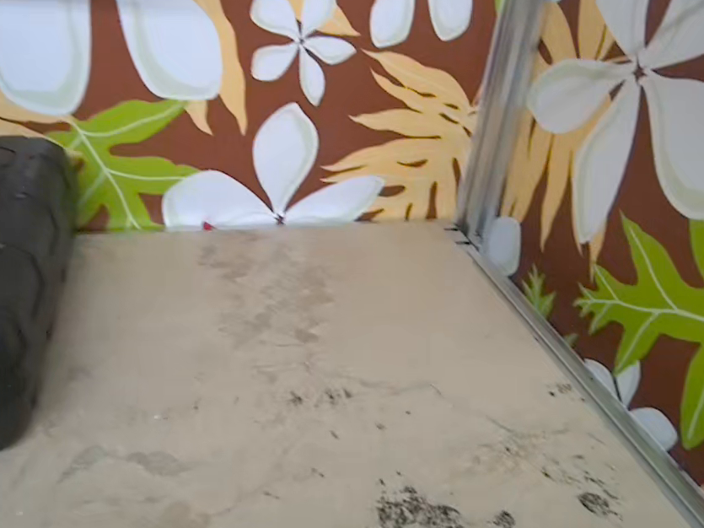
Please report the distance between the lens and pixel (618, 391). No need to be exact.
roughly 49 centimeters

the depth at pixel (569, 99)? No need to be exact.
roughly 53 centimeters

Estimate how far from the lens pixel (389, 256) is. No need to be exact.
roughly 54 centimeters

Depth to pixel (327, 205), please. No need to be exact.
roughly 62 centimeters

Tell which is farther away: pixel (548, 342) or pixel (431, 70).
pixel (431, 70)

